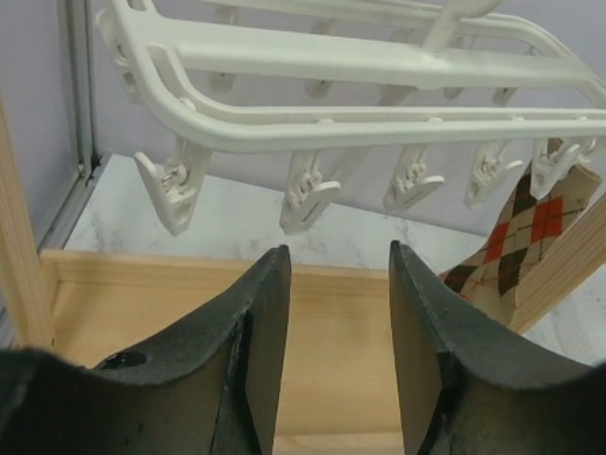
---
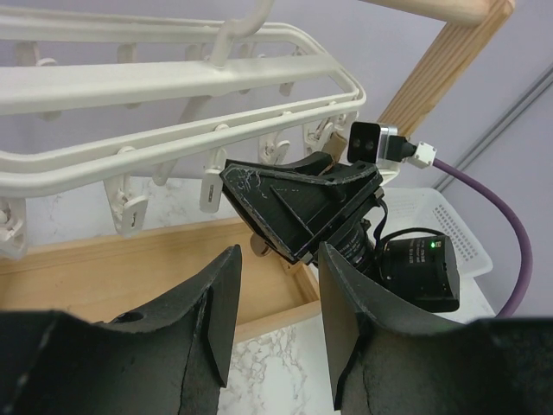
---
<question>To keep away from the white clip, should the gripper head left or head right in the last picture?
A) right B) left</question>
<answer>A)</answer>
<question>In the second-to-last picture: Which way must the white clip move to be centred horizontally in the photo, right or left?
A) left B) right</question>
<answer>A)</answer>
